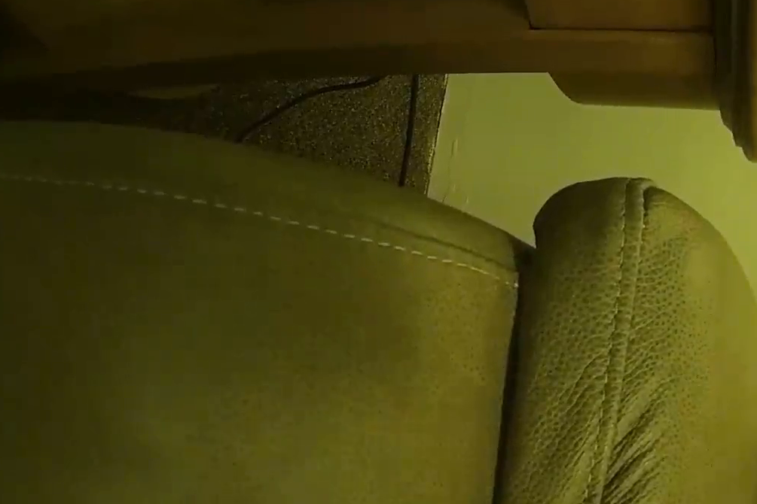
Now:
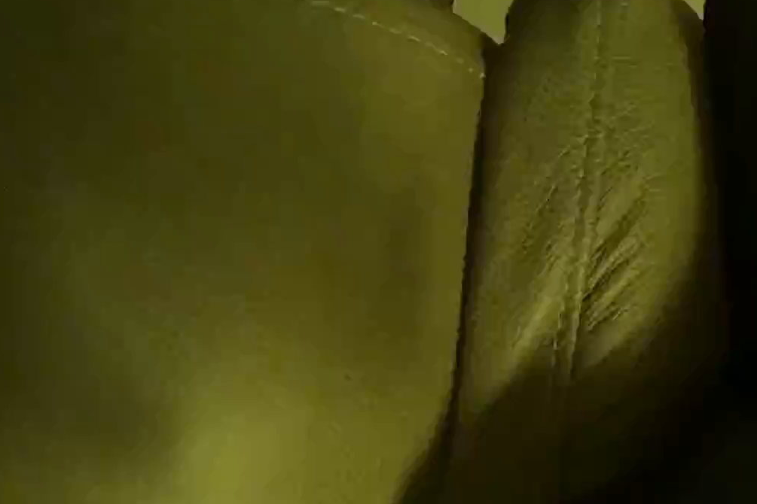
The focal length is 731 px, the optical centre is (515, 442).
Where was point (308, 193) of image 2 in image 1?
[369, 411]
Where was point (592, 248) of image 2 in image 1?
[613, 444]
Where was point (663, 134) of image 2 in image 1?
[676, 342]
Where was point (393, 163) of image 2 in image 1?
[441, 376]
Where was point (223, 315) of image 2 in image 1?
out of view
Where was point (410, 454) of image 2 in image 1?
out of view
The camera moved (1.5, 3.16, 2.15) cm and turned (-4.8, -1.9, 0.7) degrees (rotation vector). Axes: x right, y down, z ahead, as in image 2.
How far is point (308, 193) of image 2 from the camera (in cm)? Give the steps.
Match in image 1: (369, 411)
Lens distortion: small
With the camera's turn undone = (369, 411) rotated by (4.8, 1.9, -0.7) degrees = (392, 351)
Parallax in y = 351 − 193 = 158 px
Pixels from centre = 351 − 442 = -91 px
Depth = (focal length × move down − pixels from centre × move ahead) ÷ parallax = (731 × 3.16 − (-91) × 2.15) ÷ 158 = (2309.96 − (-195.65)) ÷ 158 = 2505.61 ÷ 158 = 15.9 cm
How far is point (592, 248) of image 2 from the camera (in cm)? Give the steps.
Match in image 1: (613, 444)
Lens distortion: small
With the camera's turn undone = (613, 444) rotated by (4.8, 1.9, -0.7) degrees = (638, 381)
Parallax in y = 381 − 248 = 133 px
Pixels from centre = 381 − 442 = -61 px
Depth = (focal length × move down − pixels from centre × move ahead) ÷ parallax = (731 × 3.16 − (-61) × 2.15) ÷ 133 = (2309.96 − (-131.15)) ÷ 133 = 2441.11 ÷ 133 = 18.4 cm
